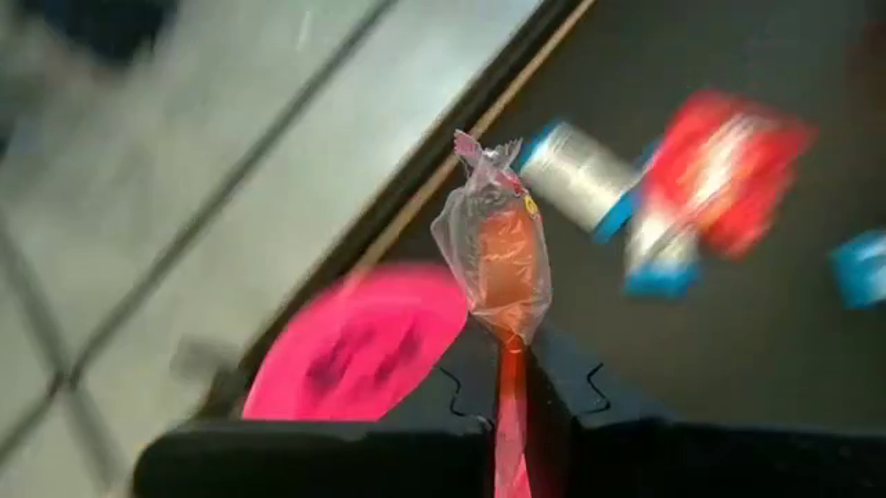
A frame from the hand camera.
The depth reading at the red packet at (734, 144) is 283 mm.
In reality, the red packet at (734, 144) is 78 mm wide.
